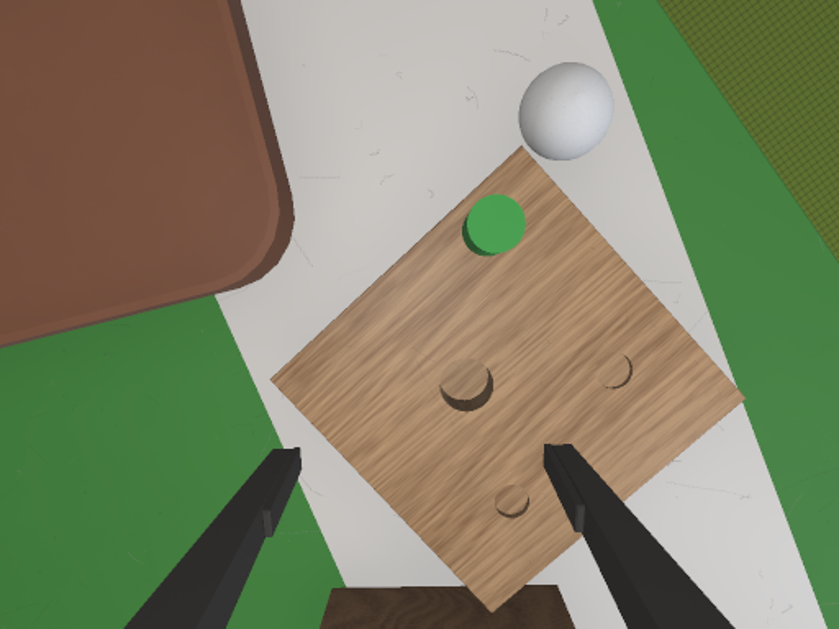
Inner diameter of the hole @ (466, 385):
24 mm
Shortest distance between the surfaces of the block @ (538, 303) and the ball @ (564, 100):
7 mm
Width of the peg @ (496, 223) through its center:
21 mm
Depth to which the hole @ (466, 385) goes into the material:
19 mm
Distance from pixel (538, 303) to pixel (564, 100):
82 mm
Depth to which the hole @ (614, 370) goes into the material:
3 mm
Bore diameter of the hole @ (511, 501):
15 mm
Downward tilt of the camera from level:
85°
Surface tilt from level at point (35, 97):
0°
